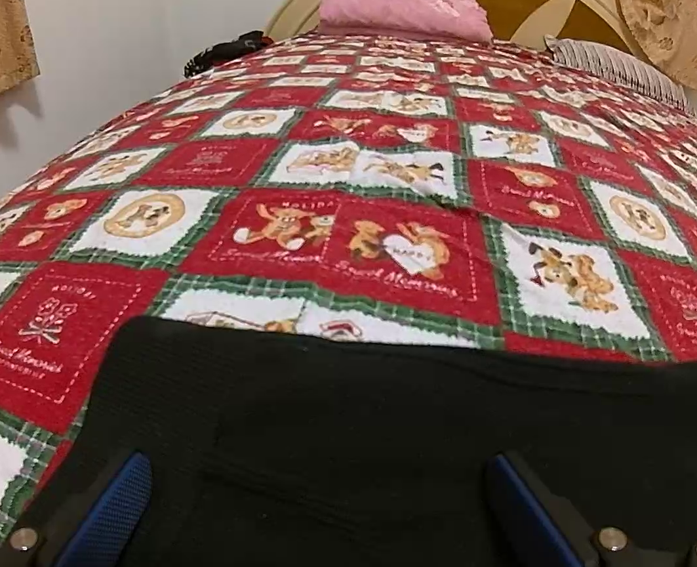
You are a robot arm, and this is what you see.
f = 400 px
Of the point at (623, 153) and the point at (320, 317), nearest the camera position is the point at (320, 317).
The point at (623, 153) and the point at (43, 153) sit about 1440 mm from each other.
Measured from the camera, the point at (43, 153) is 976 mm away.
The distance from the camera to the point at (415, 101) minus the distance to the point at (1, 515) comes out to 331 mm.
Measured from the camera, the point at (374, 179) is 252 mm away.
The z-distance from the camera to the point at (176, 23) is 1452 mm.
